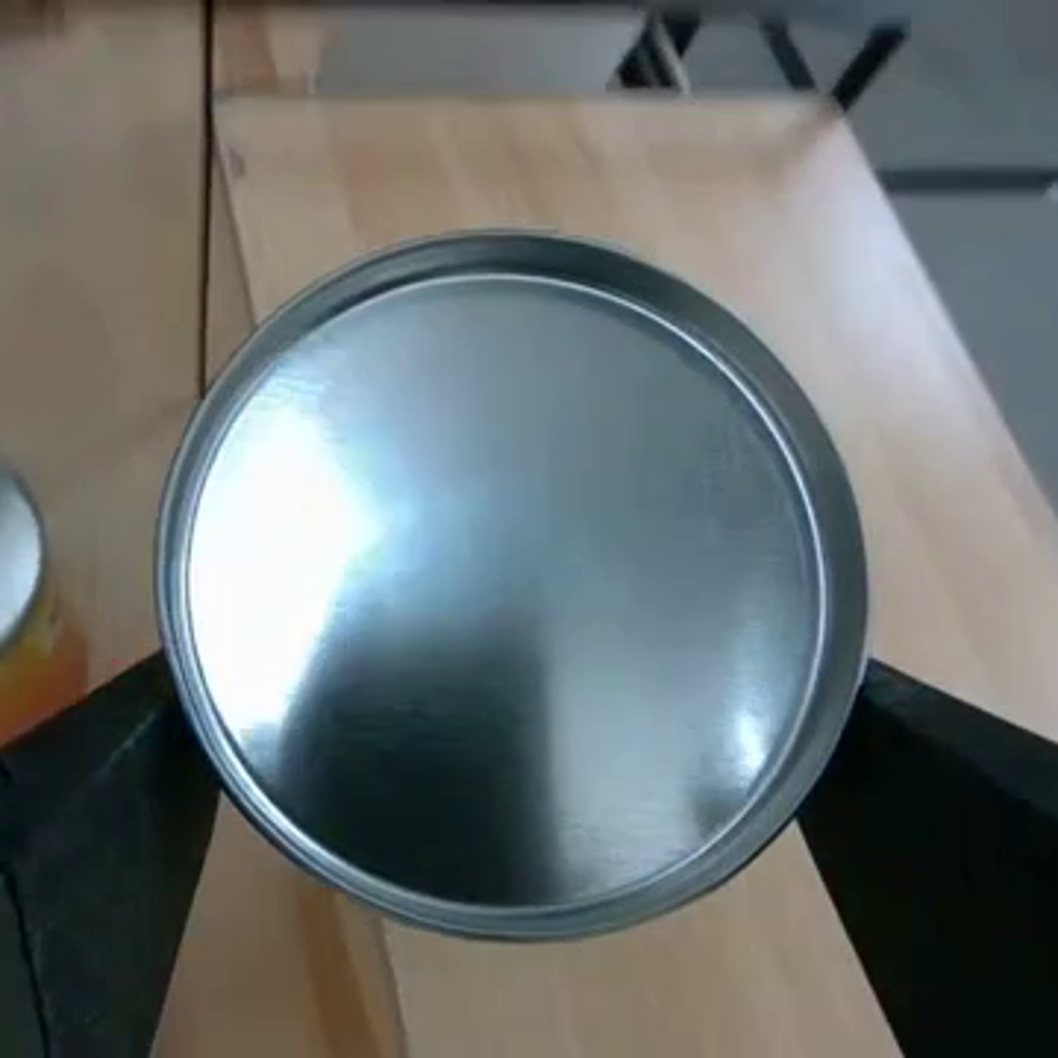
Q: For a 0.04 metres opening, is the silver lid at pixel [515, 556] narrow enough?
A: No
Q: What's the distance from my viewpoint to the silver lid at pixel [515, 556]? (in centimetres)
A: That's 8.9 centimetres.
